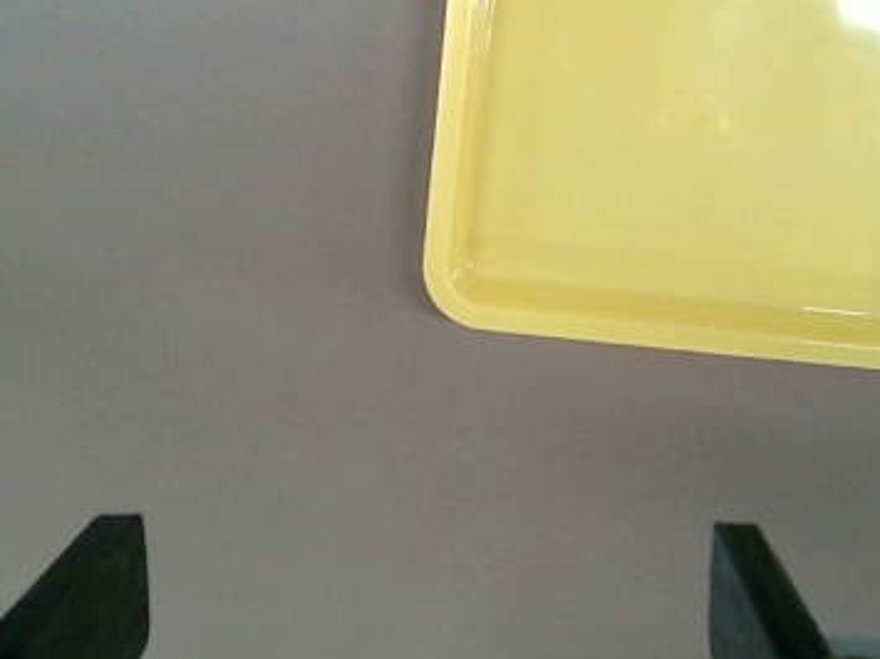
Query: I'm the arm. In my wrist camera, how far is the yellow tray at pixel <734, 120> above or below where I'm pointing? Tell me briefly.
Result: Around 5.5 cm up, I think.
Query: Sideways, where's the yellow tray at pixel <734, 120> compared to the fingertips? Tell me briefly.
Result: Approximately 15.2 cm right.
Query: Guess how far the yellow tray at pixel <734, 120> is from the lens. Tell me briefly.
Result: 56.7 cm, roughly.
